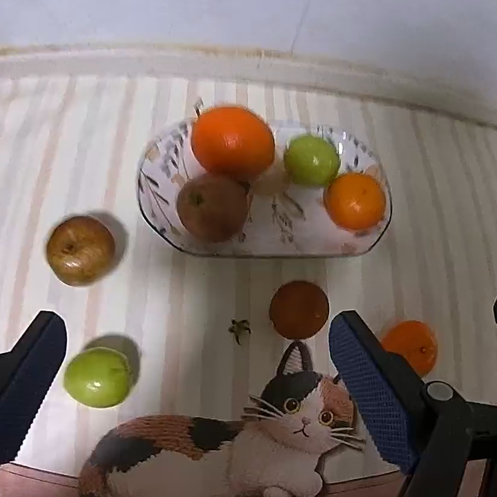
Pretend the robot grabs the fruit plate seen at 289,222 and brings it to the brownish round fruit seen at 211,203. Does the gripper carry it left or right in the frame?
A. left
B. right
A.
Is the green apple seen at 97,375 to the right of the fruit plate seen at 289,222 or to the left of it, in the image?
A. right
B. left
B.
To put the green apple where the big orange seen at 231,143 is, should it go right or left in the photo?
A. left
B. right
B.
Does the brownish round fruit seen at 211,203 have a width above 4cm?
A. Yes
B. No
A.
Please state whether the brownish round fruit seen at 211,203 is down or up from the green apple in the image frame.
A. down
B. up
B.
